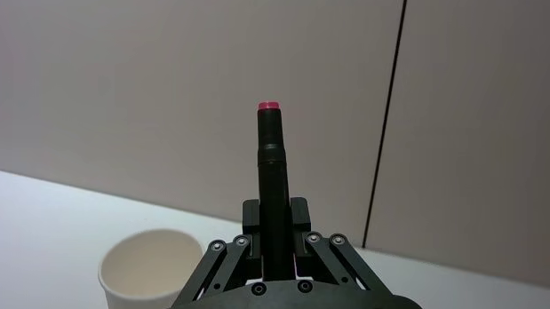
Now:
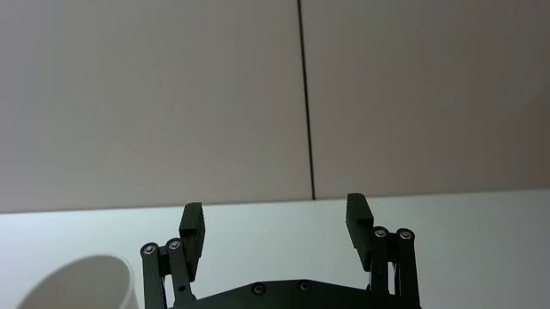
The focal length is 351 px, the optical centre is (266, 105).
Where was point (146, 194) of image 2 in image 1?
[185, 159]
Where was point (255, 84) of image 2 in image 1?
[311, 76]
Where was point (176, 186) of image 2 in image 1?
[215, 157]
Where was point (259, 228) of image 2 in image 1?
hidden
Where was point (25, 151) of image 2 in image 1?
[88, 97]
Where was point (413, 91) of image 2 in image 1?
[458, 110]
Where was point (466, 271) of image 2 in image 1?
[476, 293]
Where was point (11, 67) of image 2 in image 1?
[98, 19]
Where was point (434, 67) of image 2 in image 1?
[483, 92]
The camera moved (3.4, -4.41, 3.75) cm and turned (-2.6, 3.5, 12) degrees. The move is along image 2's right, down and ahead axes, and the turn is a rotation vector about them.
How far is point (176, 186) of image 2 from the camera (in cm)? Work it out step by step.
Match in image 1: (215, 157)
Lens distortion: small
Without the rotation = (215, 157) rotated by (2.6, -3.5, -12) degrees = (204, 153)
Shift in y = 153 - 186 = -33 px
Pixels from centre = 153 - 105 = 48 px
Depth = (focal length * move down - pixels from centre * move ahead) / shift = (351 * (-4.41) - 48 * 3.75) / (-33) = (-1547.91 - 180) / (-33) = -1727.91 / (-33) = 52.4 cm
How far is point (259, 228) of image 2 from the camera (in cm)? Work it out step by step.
Match in image 1: hidden, so can't triangulate
Estimated depth: about 50.4 cm
